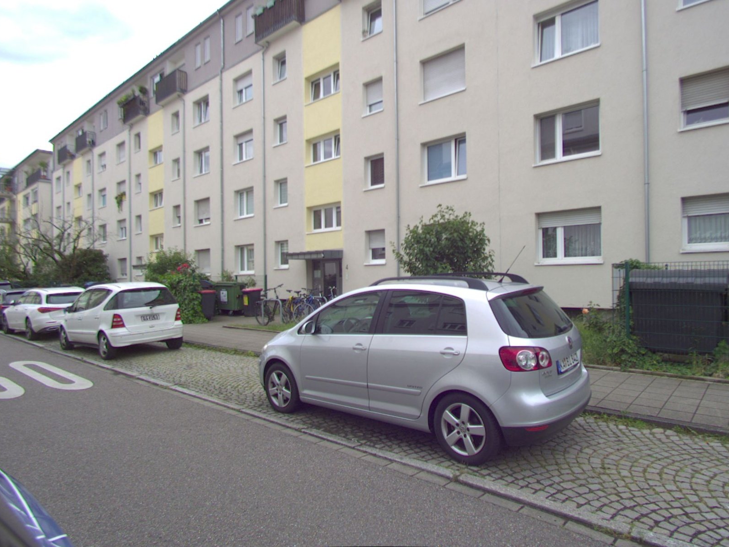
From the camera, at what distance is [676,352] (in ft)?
20.7

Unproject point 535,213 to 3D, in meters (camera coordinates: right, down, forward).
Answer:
(4.78, -1.64, 12.54)

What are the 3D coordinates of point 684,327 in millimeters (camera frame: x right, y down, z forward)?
(4491, 726, 6218)

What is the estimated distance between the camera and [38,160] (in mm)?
51139

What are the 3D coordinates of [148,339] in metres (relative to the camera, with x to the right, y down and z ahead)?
(-4.69, 1.40, 10.09)

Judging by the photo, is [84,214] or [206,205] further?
[84,214]

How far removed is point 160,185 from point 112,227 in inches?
336

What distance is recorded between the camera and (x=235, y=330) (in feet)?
44.0

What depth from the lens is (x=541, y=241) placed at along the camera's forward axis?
12.7 metres

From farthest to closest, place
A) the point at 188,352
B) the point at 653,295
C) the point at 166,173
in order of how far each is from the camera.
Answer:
the point at 166,173 > the point at 188,352 > the point at 653,295

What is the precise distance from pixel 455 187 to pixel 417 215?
165 cm

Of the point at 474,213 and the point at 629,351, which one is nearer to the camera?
the point at 629,351

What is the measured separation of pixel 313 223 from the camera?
64.2 ft

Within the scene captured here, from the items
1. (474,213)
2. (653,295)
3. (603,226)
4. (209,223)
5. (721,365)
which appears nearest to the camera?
(721,365)

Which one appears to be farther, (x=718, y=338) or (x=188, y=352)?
(x=188, y=352)

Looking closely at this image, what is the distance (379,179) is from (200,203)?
13144 millimetres

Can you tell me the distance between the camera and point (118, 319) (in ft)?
31.8

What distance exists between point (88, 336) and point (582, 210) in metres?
12.4

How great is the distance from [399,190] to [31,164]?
54554 mm

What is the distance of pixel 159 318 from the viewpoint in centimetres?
1038

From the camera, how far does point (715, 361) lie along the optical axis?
19.9ft

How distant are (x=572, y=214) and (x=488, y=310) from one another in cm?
953

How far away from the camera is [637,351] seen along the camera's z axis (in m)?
6.48
